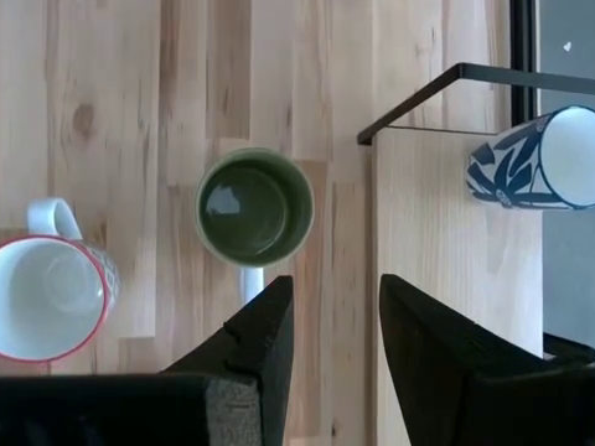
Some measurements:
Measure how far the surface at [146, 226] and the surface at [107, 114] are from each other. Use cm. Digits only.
11.0
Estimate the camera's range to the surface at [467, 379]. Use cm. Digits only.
6.0
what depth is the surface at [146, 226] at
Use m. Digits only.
0.380
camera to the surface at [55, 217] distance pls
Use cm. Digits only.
28.0
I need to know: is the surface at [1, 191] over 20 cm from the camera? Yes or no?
yes
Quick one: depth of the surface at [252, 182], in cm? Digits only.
39.7
